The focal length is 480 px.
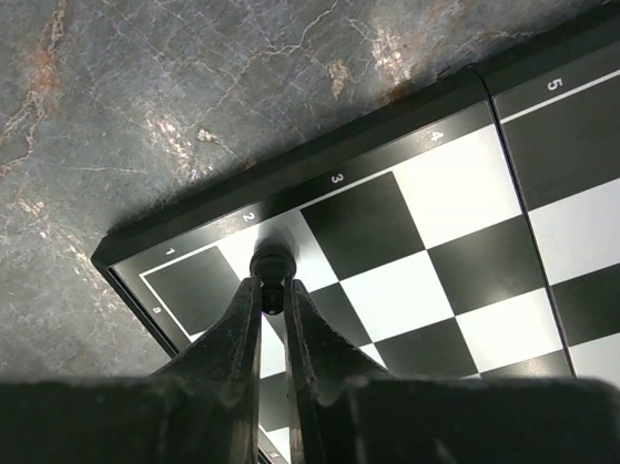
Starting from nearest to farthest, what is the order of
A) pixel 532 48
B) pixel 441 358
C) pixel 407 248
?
pixel 532 48 → pixel 407 248 → pixel 441 358

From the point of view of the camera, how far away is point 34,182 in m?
0.169

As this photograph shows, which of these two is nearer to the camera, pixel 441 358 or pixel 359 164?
pixel 359 164

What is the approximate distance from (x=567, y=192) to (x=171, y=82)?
5.05 inches

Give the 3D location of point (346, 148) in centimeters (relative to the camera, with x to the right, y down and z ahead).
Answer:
(1.1, -2.5, 14.8)

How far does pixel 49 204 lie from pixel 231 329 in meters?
0.114

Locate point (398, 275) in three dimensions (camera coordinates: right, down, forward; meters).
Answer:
(0.030, 0.015, 0.167)

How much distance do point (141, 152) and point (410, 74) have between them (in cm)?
9.3

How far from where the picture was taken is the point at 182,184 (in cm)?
16.9

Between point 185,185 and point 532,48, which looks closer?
point 532,48

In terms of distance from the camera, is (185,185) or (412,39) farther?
(185,185)

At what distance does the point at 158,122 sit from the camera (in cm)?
15.7

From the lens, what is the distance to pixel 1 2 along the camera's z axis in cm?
13.8

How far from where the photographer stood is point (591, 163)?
146 mm

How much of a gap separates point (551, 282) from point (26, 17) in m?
0.191

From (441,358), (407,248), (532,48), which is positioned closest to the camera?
(532,48)

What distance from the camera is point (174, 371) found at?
0.254ft

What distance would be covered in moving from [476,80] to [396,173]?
0.034 m

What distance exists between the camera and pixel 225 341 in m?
0.093

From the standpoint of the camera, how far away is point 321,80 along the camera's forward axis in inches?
5.92

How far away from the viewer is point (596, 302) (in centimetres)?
17.2

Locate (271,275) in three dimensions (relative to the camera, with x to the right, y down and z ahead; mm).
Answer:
(-13, 14, 156)

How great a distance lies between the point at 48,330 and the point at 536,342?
0.202 m
